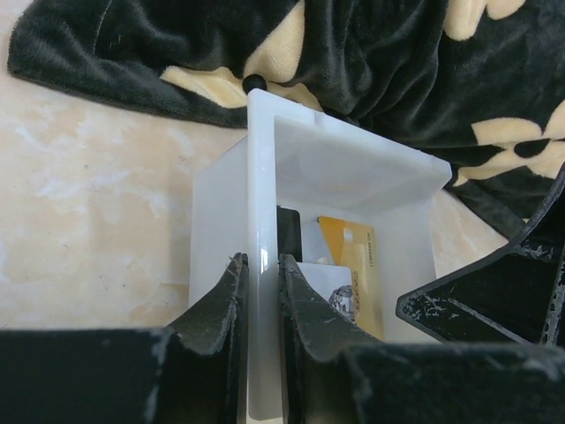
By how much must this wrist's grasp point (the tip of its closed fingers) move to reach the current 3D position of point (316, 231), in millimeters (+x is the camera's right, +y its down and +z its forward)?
(28, -7, 90)

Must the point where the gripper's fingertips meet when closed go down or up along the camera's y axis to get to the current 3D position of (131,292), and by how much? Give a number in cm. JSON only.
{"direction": "down", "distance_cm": 1.9}

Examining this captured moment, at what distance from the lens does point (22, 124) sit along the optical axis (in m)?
0.186

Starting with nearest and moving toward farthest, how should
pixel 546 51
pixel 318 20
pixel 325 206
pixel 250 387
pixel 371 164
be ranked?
pixel 250 387 < pixel 371 164 < pixel 325 206 < pixel 318 20 < pixel 546 51

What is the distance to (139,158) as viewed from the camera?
0.715 ft

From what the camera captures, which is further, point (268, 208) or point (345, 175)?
point (345, 175)

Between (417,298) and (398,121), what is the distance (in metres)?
0.234

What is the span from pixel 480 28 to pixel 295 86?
0.510 feet

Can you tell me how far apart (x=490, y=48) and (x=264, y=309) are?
1.050 feet

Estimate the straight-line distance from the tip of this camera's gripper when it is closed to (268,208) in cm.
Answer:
2.5

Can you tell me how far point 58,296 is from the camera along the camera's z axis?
0.159 meters

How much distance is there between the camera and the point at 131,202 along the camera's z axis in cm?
20.0

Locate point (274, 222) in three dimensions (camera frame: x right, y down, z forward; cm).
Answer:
(-0.3, 0.4, 13.5)

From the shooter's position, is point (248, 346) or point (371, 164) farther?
point (371, 164)

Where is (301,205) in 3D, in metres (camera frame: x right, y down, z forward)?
(0.011, -0.004, 0.235)

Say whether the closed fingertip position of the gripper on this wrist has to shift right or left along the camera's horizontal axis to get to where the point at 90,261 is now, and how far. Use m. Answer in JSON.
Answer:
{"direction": "left", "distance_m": 0.083}

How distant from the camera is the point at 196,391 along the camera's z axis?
0.049m

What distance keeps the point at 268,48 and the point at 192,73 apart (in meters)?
0.061

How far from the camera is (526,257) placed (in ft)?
0.563

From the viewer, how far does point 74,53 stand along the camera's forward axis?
0.215 m

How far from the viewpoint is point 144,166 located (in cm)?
21.7

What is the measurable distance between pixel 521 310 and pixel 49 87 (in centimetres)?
26.4

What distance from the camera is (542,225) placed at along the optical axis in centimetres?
16.7

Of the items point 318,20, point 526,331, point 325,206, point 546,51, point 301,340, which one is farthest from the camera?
point 546,51

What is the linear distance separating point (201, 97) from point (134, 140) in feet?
0.226

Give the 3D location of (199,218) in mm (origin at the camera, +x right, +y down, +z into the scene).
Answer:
(-43, 3, 195)

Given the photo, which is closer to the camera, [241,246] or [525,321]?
[241,246]
